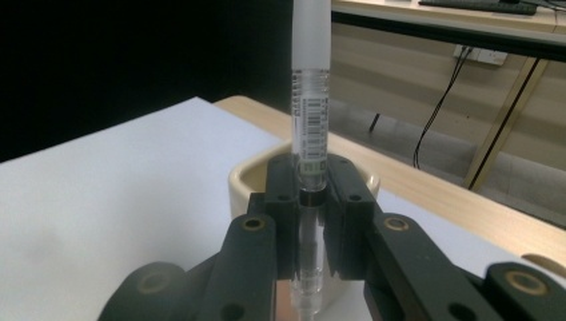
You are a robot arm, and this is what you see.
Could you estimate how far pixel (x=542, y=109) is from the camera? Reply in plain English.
In camera coordinates, pixel (x=542, y=109) has a depth of 107.0 centimetres.
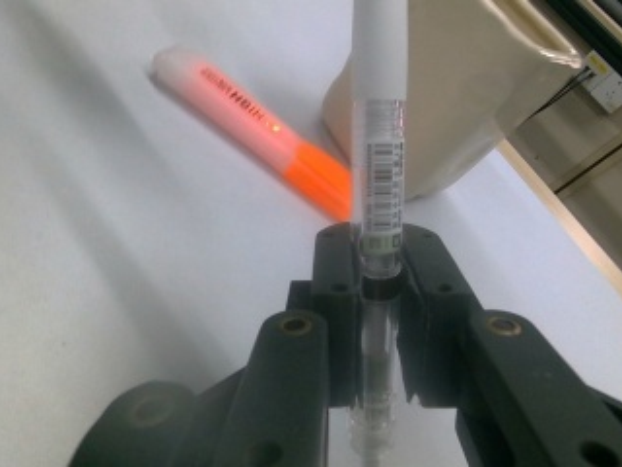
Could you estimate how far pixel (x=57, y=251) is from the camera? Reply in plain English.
In camera coordinates, pixel (x=57, y=251) has a depth of 14.2 centimetres.
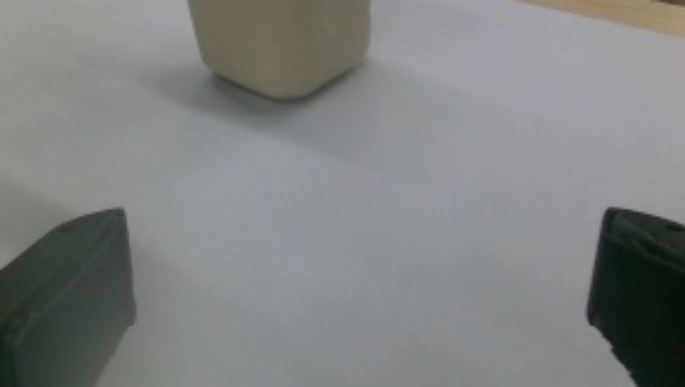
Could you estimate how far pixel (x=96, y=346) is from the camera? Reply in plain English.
In camera coordinates, pixel (x=96, y=346) has a depth of 7.7 centimetres.
